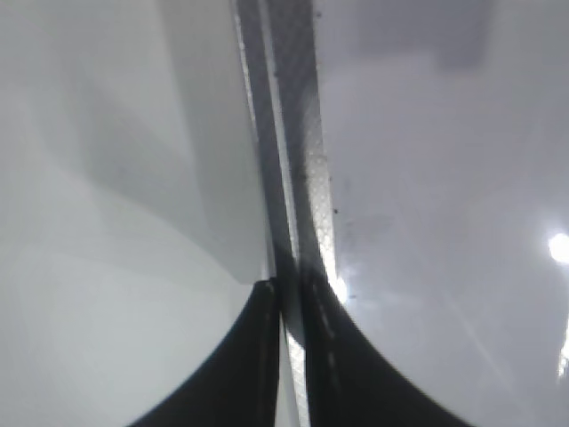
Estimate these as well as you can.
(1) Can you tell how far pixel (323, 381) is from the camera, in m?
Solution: 0.075 m
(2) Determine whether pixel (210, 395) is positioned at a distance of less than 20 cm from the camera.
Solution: Yes
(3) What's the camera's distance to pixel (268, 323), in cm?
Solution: 9.3 cm
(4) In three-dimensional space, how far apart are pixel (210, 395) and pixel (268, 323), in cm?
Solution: 2.6 cm
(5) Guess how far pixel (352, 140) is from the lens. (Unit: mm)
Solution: 122 mm
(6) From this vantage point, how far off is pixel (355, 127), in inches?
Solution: 4.8 in
